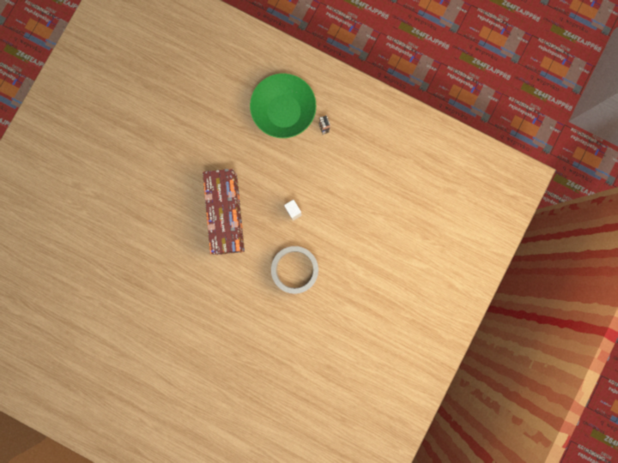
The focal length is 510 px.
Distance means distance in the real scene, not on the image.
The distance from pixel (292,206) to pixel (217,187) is 154 millimetres.
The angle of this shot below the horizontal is 86°.
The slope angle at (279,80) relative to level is 51°.
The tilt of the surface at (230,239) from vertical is 90°.
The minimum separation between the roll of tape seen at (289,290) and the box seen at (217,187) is 66 millimetres.
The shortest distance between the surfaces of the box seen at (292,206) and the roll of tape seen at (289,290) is 57 millimetres.
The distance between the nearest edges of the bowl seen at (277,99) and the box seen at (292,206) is 132 millimetres.
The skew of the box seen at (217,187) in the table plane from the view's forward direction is 5°.
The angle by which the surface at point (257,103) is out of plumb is 40°.
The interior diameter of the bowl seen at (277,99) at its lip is 135 millimetres.
